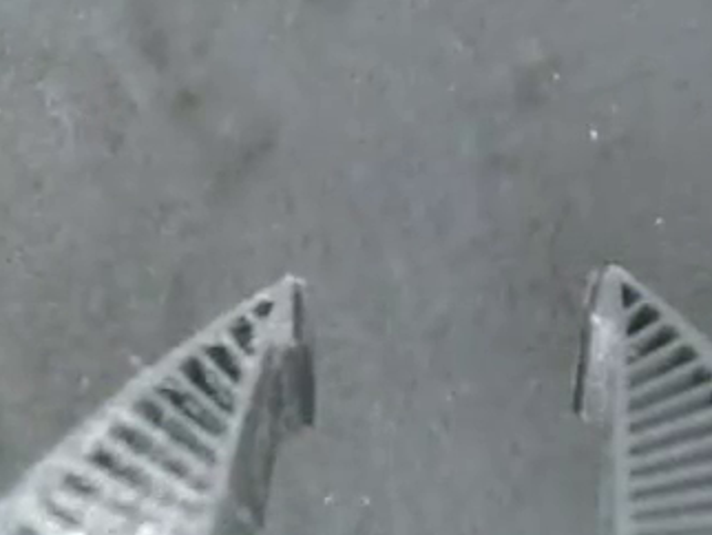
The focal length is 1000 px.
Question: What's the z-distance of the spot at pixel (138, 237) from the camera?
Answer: 20.3 cm

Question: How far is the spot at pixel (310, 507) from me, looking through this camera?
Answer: 18.0 cm

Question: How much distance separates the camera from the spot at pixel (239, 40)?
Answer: 21.1 cm

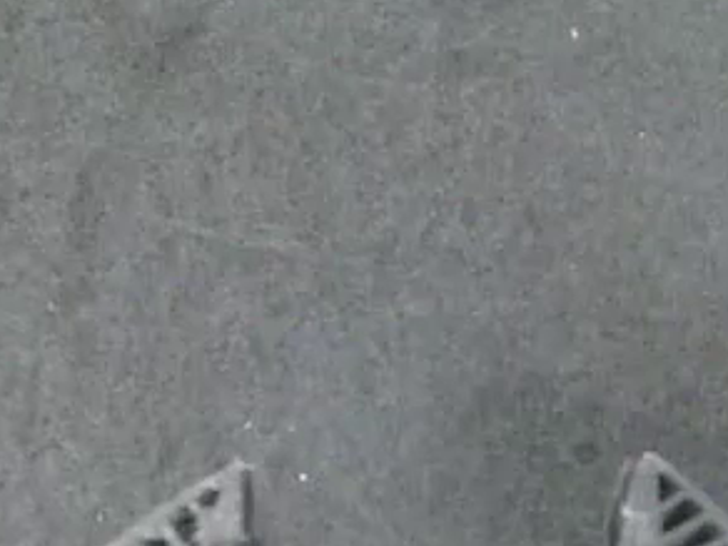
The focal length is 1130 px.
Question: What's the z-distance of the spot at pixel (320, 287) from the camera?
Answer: 18.0 cm

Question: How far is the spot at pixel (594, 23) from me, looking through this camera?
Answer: 18.9 cm

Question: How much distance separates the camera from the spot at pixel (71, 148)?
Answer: 19.4 cm

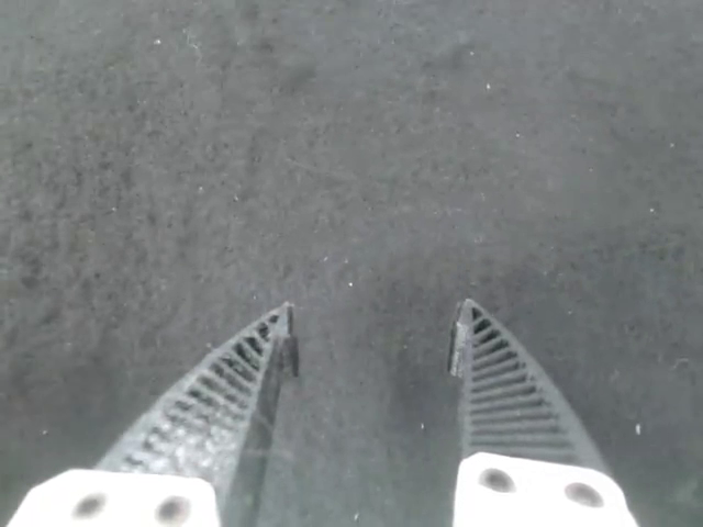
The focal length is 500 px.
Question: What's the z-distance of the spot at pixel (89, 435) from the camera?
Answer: 16.0 cm

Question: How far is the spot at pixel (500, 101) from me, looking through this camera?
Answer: 17.2 cm

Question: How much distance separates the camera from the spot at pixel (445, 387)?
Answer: 15.1 cm

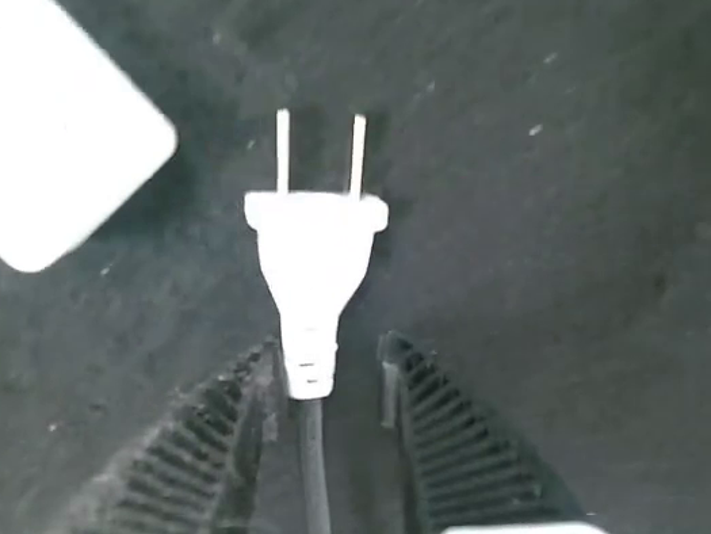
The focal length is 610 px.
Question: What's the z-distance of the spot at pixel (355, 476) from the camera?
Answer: 13.5 cm

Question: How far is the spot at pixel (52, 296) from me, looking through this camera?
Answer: 11.4 cm

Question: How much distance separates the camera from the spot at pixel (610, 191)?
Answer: 12.2 cm

